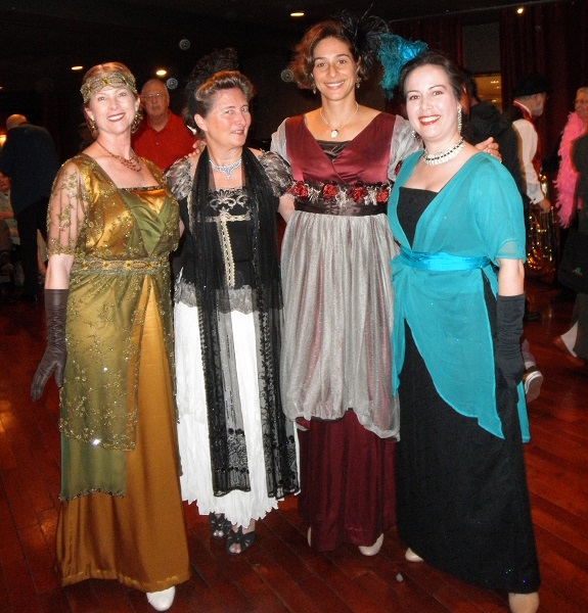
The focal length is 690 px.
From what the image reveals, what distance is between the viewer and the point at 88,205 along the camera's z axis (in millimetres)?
2057

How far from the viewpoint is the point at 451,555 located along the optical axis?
2.21 m

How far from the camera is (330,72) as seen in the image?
90.1 inches

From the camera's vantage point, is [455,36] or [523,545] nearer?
[523,545]

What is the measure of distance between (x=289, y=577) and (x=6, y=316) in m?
5.26

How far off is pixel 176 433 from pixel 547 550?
140 centimetres

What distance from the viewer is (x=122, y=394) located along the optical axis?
7.18ft

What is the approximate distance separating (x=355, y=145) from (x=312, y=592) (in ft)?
4.97

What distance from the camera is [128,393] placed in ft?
7.19

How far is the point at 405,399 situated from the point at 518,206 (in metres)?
0.74

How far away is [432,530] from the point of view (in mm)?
2252

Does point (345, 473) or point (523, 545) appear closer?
point (523, 545)

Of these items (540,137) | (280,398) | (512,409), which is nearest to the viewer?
(512,409)

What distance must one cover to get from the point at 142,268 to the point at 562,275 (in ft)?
9.08

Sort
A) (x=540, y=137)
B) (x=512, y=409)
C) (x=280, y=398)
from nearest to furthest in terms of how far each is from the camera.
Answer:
(x=512, y=409), (x=280, y=398), (x=540, y=137)

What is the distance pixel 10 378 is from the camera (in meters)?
4.86

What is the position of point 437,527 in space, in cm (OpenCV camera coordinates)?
(46, 72, 223)

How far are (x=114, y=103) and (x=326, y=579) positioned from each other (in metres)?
1.74

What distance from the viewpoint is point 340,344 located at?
2.29 m

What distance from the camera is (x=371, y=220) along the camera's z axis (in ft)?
7.48

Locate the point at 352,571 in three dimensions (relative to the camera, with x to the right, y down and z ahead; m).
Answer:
(0.21, 0.94, 2.45)

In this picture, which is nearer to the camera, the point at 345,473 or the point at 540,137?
the point at 345,473

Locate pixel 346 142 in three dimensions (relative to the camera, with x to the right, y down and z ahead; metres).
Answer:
(0.17, -0.55, 2.29)
